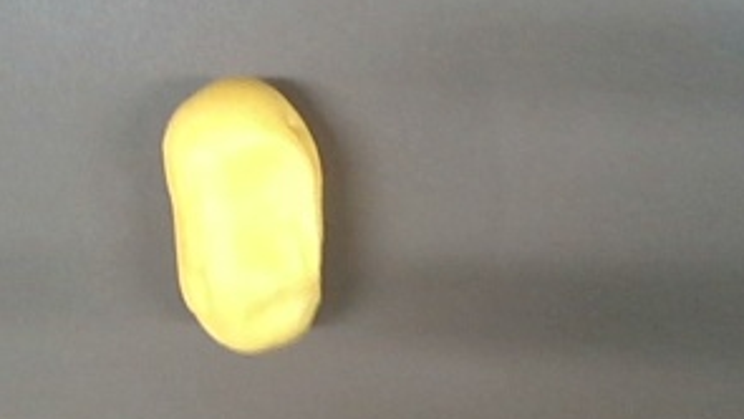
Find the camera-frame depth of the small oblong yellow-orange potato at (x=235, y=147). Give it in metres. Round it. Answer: The estimated depth of the small oblong yellow-orange potato at (x=235, y=147) from the camera is 0.31 metres.
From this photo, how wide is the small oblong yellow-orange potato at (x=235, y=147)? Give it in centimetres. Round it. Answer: To grasp the small oblong yellow-orange potato at (x=235, y=147), the gripper must open about 5 centimetres.
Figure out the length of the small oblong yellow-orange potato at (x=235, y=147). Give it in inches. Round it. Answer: The real-world length of the small oblong yellow-orange potato at (x=235, y=147) comes to approximately 4 inches.
